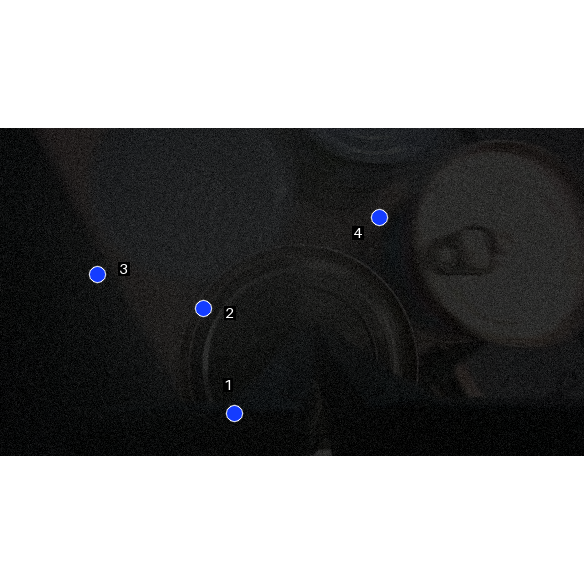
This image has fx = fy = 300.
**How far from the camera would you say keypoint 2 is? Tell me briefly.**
Keypoint 2 has a depth from the camera of 0.11 m.

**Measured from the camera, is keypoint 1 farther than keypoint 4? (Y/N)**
N.

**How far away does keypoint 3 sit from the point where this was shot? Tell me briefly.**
Along the camera's viewing axis, keypoint 3 is 0.19 m out.

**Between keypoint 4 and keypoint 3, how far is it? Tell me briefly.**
Keypoint 3 and keypoint 4 are 0.18 m apart.

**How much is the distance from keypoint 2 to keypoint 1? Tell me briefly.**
Straight-line distance, keypoint 2 to keypoint 1: 0.08 m.

